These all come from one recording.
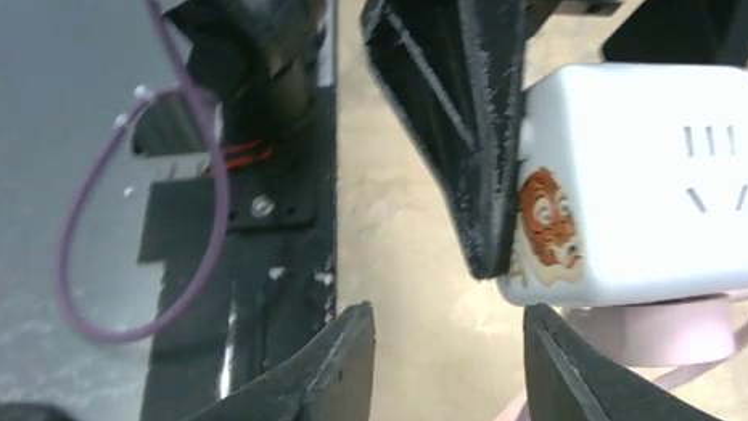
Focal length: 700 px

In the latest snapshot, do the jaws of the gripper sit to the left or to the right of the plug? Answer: left
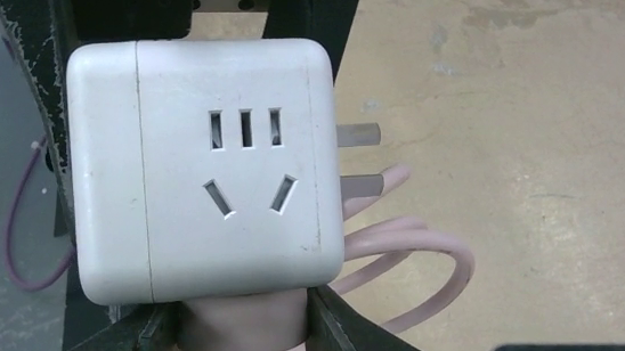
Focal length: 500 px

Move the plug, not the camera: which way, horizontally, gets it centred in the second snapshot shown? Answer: right
